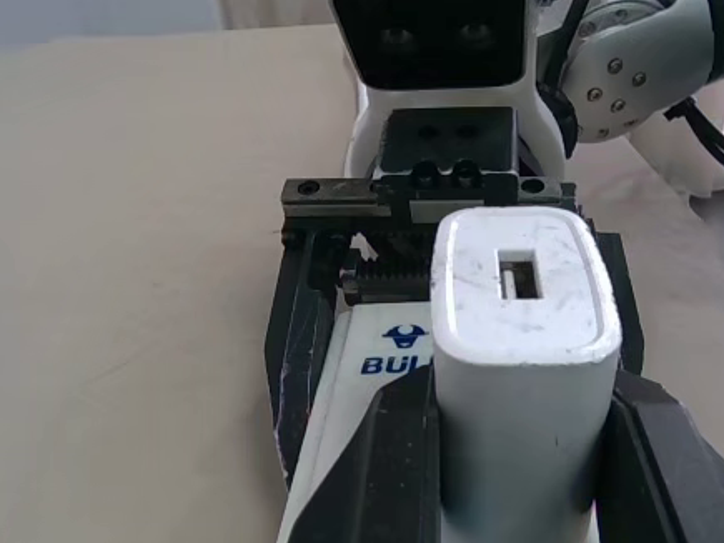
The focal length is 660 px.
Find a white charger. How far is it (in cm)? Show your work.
Position in the image: (525, 320)
Endpoints: (438, 401), (609, 395)
Apparent span = √((609 − 438)² + (401 − 395)²) = 171 px
Physical span ≈ 2.1 cm
Distance = focal length × physical span / apparent span = 660 × 2.1 / 171 = 8.1 cm
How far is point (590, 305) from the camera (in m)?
0.083
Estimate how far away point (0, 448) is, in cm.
18.3
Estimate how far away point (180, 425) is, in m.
0.186
